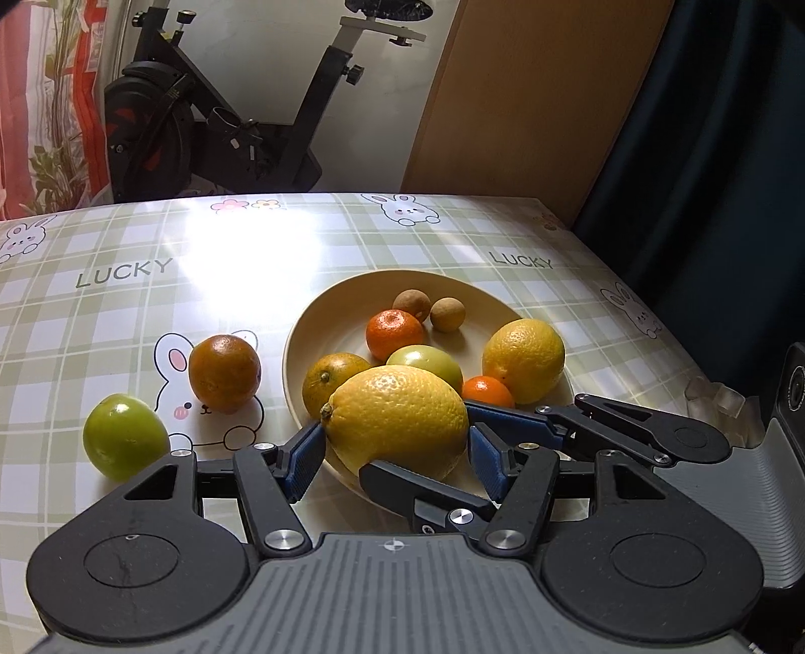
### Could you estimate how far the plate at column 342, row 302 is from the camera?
Approximately 26cm.

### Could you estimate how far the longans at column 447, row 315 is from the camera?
Approximately 27cm.

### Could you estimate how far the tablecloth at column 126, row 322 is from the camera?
Approximately 22cm.

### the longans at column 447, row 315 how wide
It measures about 3cm.

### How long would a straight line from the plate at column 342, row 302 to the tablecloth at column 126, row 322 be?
Just about 16cm.

